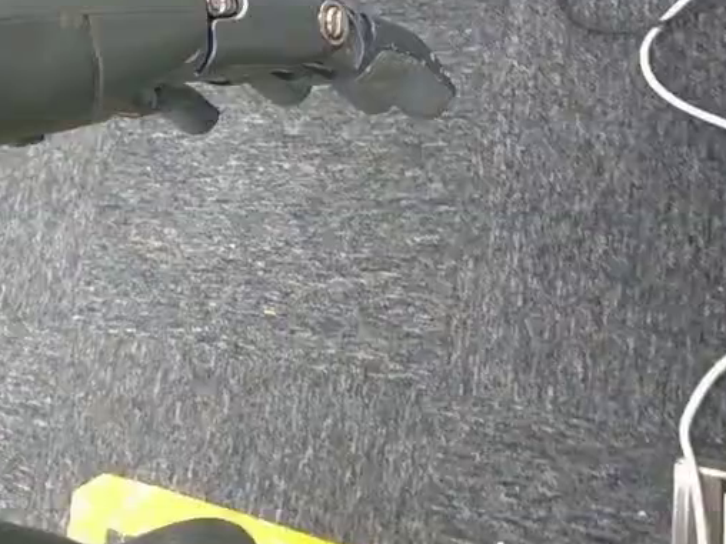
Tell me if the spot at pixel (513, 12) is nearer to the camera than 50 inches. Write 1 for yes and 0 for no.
1

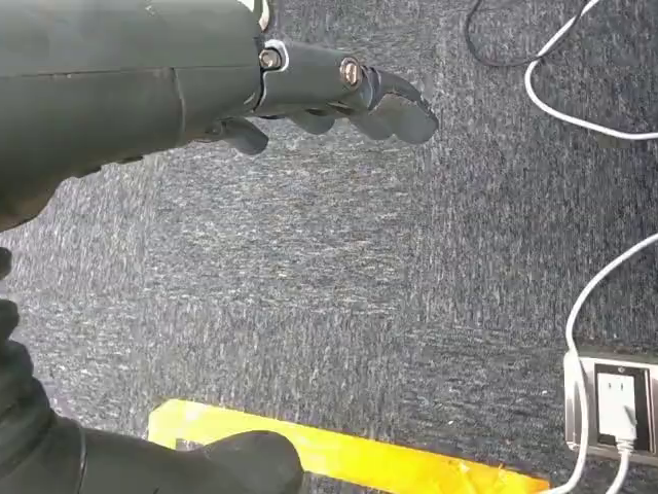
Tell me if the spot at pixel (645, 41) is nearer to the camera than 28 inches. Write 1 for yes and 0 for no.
1

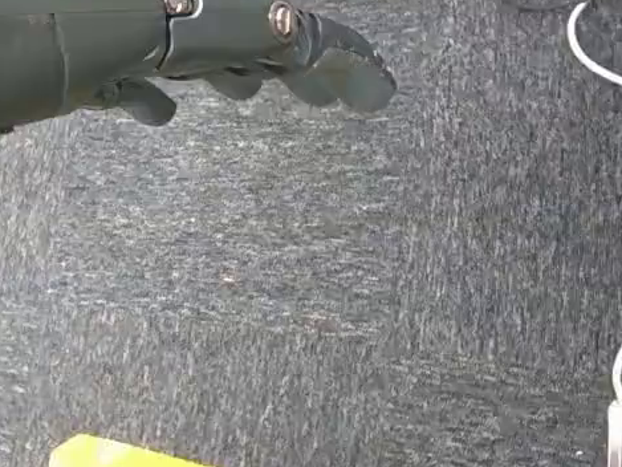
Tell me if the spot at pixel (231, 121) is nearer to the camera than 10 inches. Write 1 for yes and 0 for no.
0

